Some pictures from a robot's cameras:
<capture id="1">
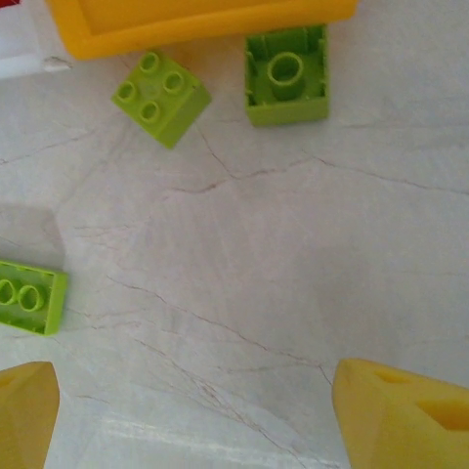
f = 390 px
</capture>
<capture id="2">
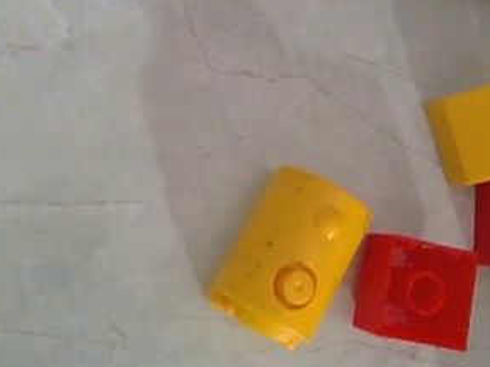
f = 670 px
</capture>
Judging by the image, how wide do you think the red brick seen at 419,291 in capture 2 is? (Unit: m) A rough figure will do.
Measured across, the red brick seen at 419,291 in capture 2 comes to 0.04 metres.
